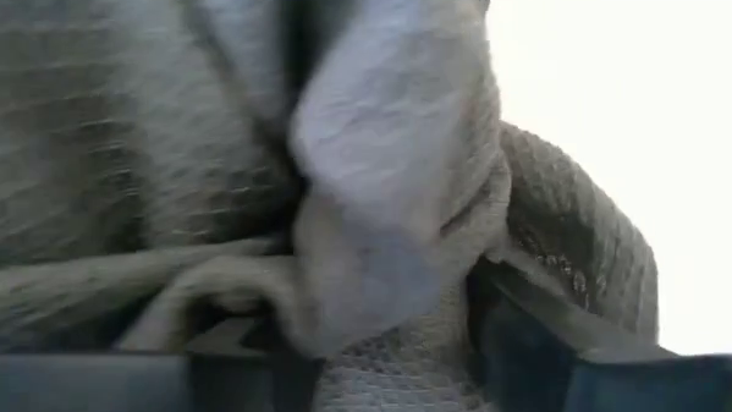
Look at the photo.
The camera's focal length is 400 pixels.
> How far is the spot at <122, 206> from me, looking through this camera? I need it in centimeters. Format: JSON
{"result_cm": 8.6}
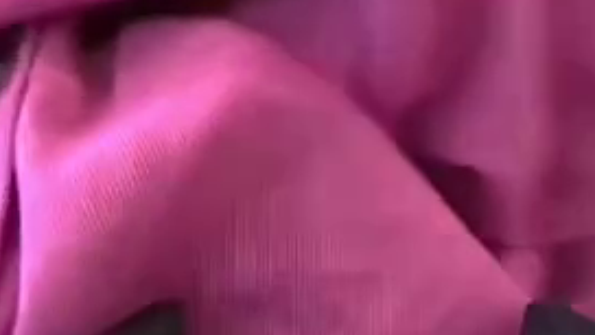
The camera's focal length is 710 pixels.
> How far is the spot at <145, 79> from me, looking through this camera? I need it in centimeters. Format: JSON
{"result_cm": 10.2}
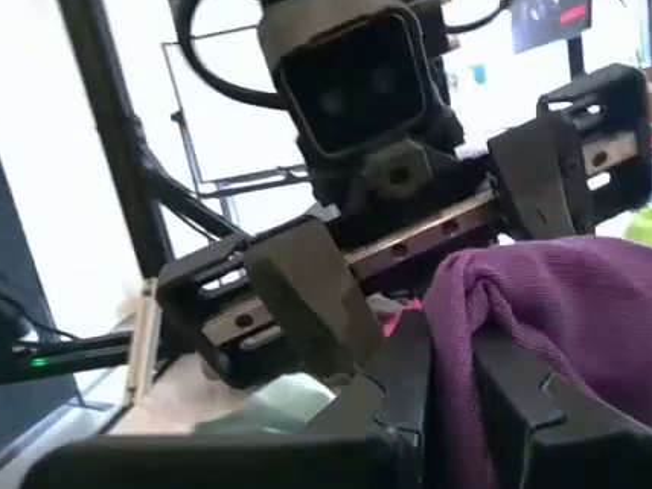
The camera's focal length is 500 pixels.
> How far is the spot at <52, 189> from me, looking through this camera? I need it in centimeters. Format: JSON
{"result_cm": 236.1}
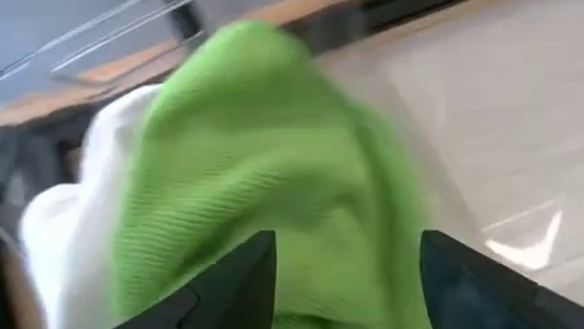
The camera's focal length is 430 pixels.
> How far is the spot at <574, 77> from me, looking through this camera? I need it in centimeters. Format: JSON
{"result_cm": 26.1}
